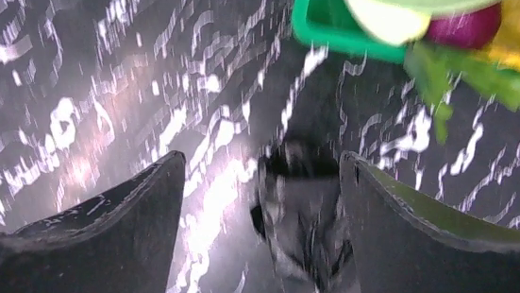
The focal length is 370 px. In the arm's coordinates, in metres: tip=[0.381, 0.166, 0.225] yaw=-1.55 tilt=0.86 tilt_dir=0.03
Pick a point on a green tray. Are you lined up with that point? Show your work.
Green tray: at (322, 18)
Where the gripper would land if it went straight down: (267, 131)
Error right in the image ≈ 0.052 m
Error up in the image ≈ 0.107 m
Image right, in the arm's axes = (cos(yaw), sin(yaw)) = (cos(-1.55), sin(-1.55)) = (0.021, -1.000)
Image up, in the arm's axes = (-sin(yaw), cos(yaw)) = (1.000, 0.021)
Move = error right × image right + error up × image up = 0.052 × (0.021, -1.000) + 0.107 × (1.000, 0.021) = (0.108, -0.050) m
Goal = tip + move = (0.381, 0.166) + (0.108, -0.050) = (0.489, 0.116) m
Length of the move = √(0.108² + (-0.050)²) = 0.119 m
Lined up (within 0.02 m)? 0.119 ≥ 0.02, so no
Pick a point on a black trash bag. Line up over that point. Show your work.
Black trash bag: at (298, 217)
Where the gripper would land if it went straight down: (267, 131)
Error right in the image ≈ 0.027 m
Error up in the image ≈ -0.076 m
Image right, in the arm's axes = (cos(yaw), sin(yaw)) = (cos(-1.55), sin(-1.55)) = (0.021, -1.000)
Image up, in the arm's axes = (-sin(yaw), cos(yaw)) = (1.000, 0.021)
Move = error right × image right + error up × image up = 0.027 × (0.021, -1.000) + (-0.076) × (1.000, 0.021) = (-0.075, -0.029) m
Goal = tip + move = (0.381, 0.166) + (-0.075, -0.029) = (0.306, 0.137) m
Length of the move = √((-0.075)² + (-0.029)²) = 0.080 m
Already lined up (within 0.02 m)? 0.080 ≥ 0.02, so no
